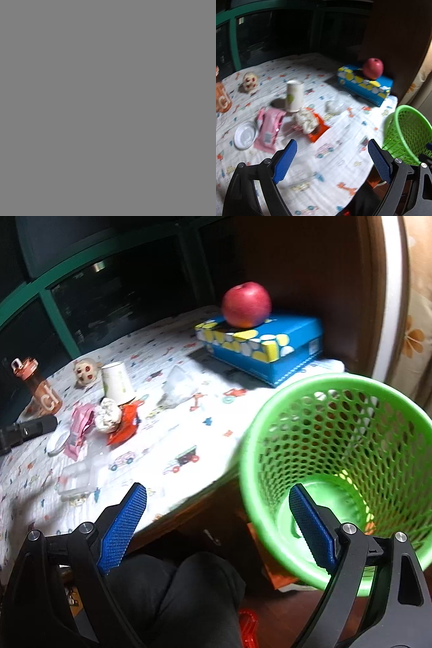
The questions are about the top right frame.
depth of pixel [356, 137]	27.8 cm
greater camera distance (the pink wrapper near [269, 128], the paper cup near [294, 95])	The paper cup
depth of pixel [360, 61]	48.4 cm
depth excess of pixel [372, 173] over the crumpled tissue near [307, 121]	17.7 cm
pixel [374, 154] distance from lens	8.8 cm
